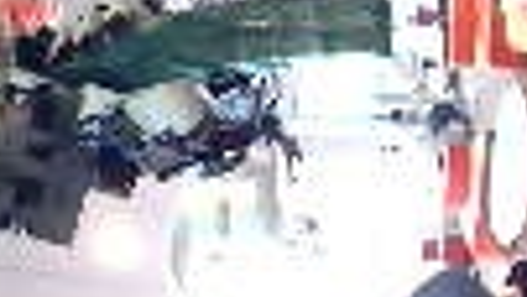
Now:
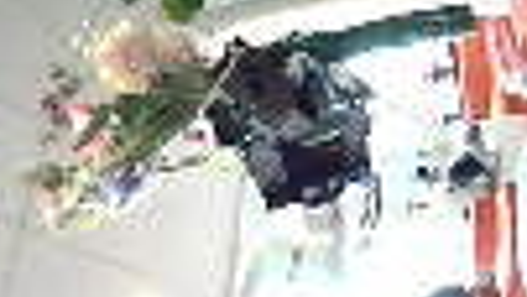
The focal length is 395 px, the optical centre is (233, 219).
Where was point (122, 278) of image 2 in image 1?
[93, 203]
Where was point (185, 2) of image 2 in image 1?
out of view
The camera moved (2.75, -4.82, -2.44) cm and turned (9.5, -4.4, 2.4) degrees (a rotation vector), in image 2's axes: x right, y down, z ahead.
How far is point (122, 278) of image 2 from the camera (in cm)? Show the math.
Same point in image 1: (93, 203)
Lens distortion: small
Corrected for the turn = (93, 203) rotated by (-9.5, 4.4, -2.4) degrees = (126, 274)
Disparity in x = 126 - 122 = 4 px, too small to triangulate
Depth ~ 251.9 cm
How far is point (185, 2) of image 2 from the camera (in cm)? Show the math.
Same point in image 1: out of view, so can't triangulate
Depth ~ 164.5 cm
